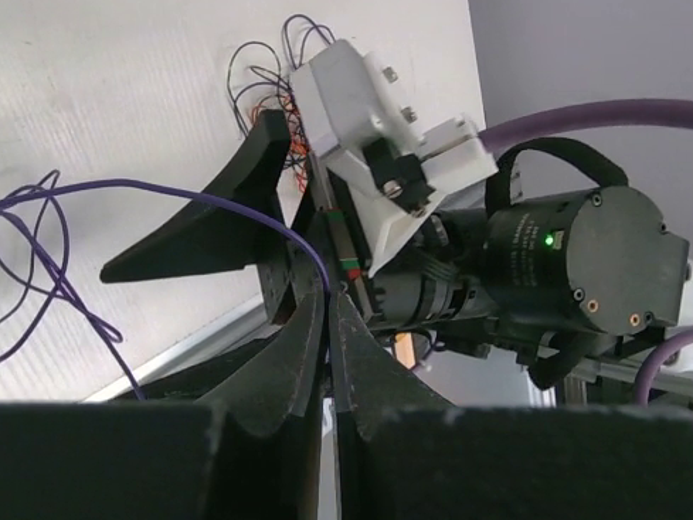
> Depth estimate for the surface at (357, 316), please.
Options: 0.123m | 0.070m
0.123m
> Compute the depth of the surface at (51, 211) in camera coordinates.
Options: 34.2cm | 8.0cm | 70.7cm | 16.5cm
34.2cm
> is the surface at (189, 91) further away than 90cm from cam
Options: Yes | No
No
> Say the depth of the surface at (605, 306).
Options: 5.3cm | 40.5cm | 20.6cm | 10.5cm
20.6cm
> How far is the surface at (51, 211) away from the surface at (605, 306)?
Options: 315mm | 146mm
315mm
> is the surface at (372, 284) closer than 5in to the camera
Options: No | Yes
No
